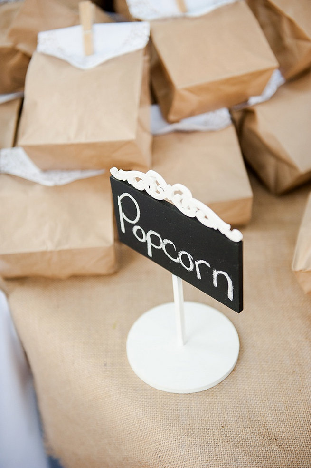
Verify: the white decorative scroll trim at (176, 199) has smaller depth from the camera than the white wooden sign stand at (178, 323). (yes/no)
Yes.

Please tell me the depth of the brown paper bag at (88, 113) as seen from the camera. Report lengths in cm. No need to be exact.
77 centimeters.

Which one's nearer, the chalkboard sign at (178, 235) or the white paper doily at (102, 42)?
The chalkboard sign.

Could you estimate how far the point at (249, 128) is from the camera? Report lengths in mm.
895 millimeters.

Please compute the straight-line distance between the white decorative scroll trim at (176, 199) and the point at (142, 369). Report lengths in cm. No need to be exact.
21 centimeters.

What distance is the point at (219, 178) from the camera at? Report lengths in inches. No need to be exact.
33 inches.

